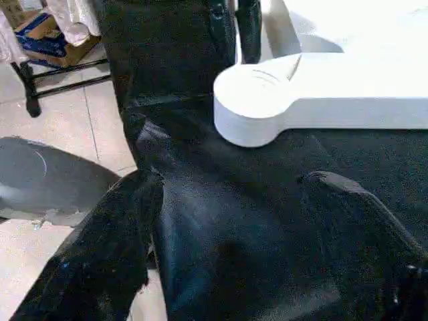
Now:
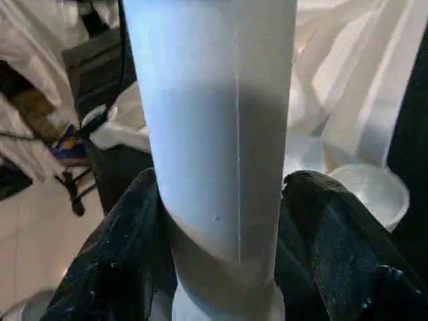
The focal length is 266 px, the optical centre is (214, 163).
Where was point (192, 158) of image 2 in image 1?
out of view
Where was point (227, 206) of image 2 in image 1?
out of view
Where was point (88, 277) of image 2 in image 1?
on the gripper
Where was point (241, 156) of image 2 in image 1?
out of view
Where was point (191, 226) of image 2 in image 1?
out of view
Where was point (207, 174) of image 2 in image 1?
out of view
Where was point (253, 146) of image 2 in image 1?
out of view
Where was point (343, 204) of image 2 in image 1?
on the gripper
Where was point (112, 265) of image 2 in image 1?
on the gripper
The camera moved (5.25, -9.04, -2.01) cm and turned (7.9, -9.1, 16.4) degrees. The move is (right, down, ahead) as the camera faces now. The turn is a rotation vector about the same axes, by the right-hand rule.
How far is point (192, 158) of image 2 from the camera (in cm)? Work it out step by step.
Match in image 1: out of view, so can't triangulate
Depth ≈ 7.3 cm
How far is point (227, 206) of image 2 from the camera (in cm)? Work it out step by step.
Match in image 1: out of view, so can't triangulate
Depth ≈ 7.9 cm
